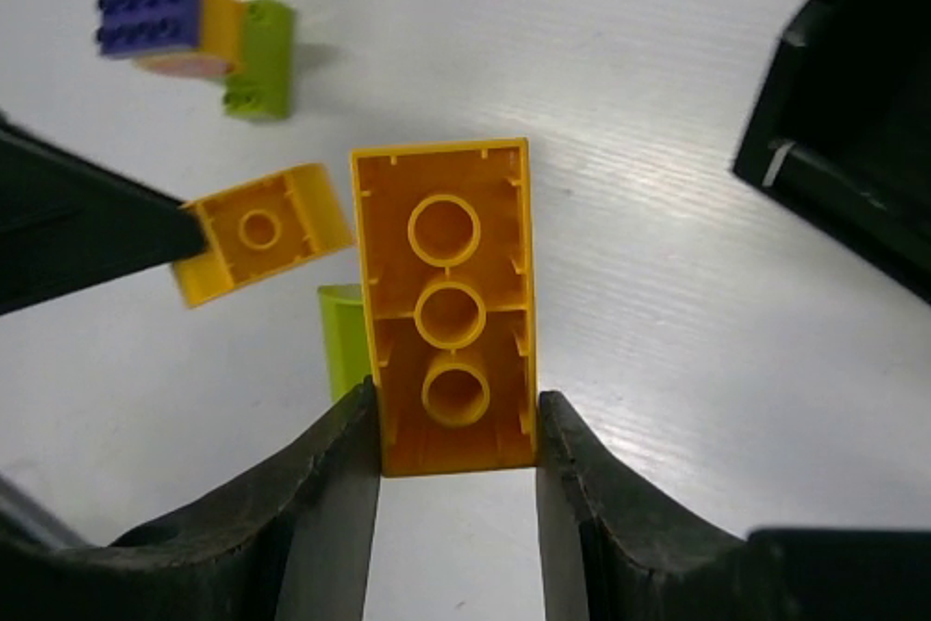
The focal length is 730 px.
To swap the places of the lime green brick at (x=258, y=91) and the small lego at (x=440, y=208), which way in the image must the small lego at (x=440, y=208) move, left or right?
Answer:
left
Putting the small lego at (x=440, y=208) into the spot the lime green brick at (x=258, y=91) currently occupies means moving it which way in the image, left or right?
Answer:
left
If a fog effect that thickens with distance were added to this image, which of the small lego at (x=440, y=208) or the lime green brick at (x=258, y=91) would look more washed out?
Answer:
the lime green brick
